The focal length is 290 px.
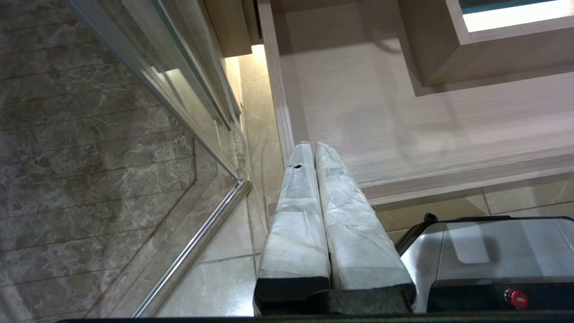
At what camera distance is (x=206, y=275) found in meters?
0.59

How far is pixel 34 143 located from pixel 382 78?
29.61 inches

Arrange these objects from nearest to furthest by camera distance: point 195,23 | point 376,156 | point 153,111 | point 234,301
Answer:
point 195,23, point 376,156, point 234,301, point 153,111

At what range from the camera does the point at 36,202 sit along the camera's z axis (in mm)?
619

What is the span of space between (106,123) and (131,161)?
0.12 meters

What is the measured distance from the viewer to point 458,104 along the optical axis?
0.46 m

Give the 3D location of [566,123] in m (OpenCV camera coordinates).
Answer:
(0.438, -0.064, 0.449)

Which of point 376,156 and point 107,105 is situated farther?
point 107,105

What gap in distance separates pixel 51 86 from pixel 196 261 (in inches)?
21.48

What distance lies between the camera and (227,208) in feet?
2.00

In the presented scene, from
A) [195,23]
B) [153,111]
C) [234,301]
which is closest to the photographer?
[195,23]

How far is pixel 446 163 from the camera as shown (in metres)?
0.43

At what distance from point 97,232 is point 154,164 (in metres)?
0.18

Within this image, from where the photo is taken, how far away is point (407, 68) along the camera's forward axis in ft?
1.53

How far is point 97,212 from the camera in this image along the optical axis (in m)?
0.61

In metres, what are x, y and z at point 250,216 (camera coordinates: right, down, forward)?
(-0.077, 0.113, 0.626)

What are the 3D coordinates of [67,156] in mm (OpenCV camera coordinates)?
(-486, -17, 644)

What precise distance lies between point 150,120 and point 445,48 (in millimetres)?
599

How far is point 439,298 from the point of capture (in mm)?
382

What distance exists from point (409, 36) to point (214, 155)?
1.200 feet

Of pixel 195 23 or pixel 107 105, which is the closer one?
pixel 195 23

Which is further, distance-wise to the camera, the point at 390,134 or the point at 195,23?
the point at 390,134

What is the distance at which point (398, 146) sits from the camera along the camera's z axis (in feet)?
1.44
